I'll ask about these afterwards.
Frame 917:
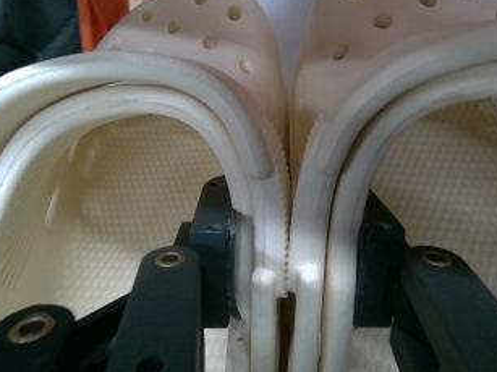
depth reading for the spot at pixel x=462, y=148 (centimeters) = 15.0
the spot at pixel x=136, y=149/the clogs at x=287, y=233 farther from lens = spot at pixel x=136, y=149
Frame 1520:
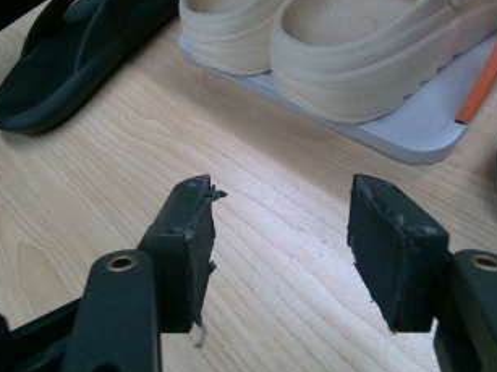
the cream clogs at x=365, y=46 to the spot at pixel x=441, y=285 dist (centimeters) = 13.9
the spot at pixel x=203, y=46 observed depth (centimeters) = 24.4
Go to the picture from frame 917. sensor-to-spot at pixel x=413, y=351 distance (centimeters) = 6.6
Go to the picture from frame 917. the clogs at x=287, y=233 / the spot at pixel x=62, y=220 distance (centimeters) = 11.3
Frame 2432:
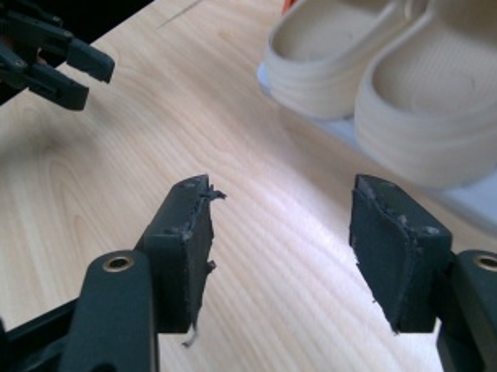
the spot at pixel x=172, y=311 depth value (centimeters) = 7.6
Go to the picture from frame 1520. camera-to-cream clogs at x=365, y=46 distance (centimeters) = 17.5
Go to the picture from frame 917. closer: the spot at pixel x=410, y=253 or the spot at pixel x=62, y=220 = spot at pixel x=410, y=253
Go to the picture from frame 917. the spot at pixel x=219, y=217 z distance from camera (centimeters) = 8.3
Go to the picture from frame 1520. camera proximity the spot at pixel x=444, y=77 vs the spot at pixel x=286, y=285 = spot at pixel x=286, y=285
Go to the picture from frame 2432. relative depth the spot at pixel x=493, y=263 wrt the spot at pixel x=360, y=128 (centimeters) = -14.1
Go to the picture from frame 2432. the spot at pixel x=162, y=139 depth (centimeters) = 31.9
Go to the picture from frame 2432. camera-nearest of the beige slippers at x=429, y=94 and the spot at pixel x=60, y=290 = beige slippers at x=429, y=94
